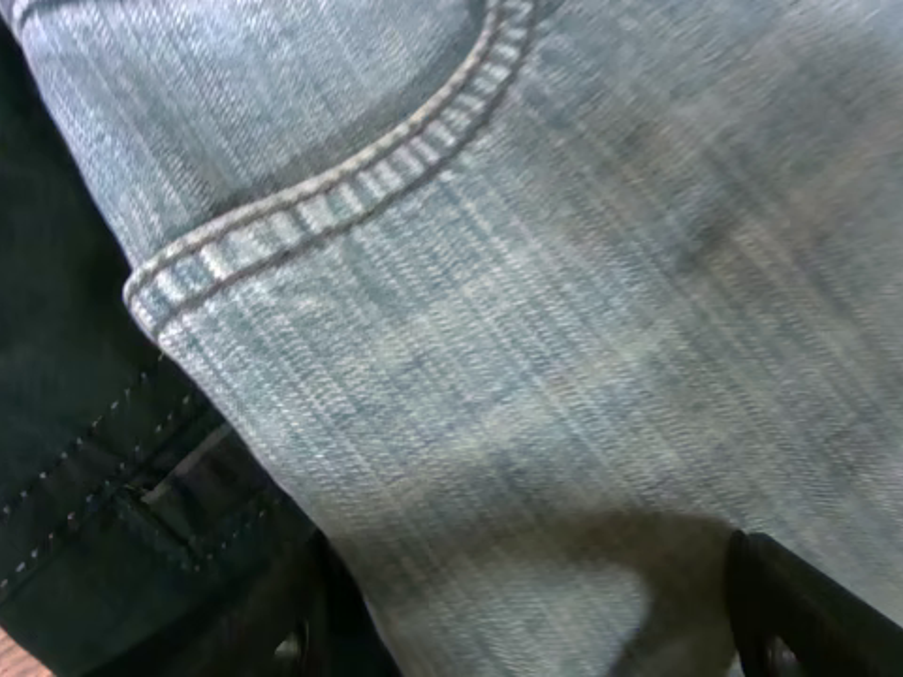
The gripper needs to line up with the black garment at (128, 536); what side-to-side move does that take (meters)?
left 0.070
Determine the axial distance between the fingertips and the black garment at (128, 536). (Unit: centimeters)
0.7
